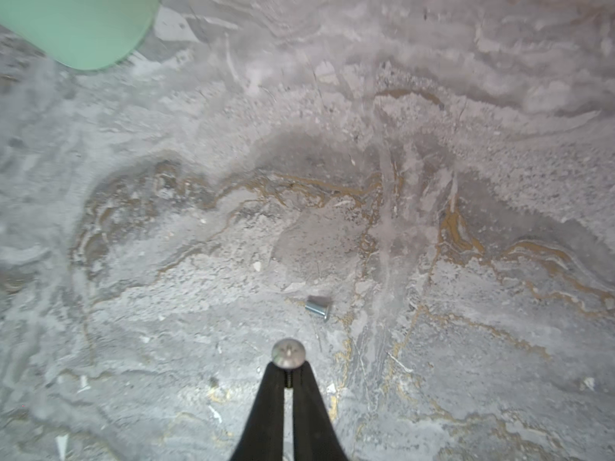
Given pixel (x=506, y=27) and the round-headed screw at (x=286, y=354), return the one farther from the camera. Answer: Pixel (x=506, y=27)
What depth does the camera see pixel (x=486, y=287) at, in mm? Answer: 160mm
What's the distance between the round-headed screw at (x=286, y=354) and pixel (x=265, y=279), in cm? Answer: 9cm
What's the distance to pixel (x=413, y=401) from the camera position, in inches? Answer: 6in
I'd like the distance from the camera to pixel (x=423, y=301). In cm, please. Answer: 16cm
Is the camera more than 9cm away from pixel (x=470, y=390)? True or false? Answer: True
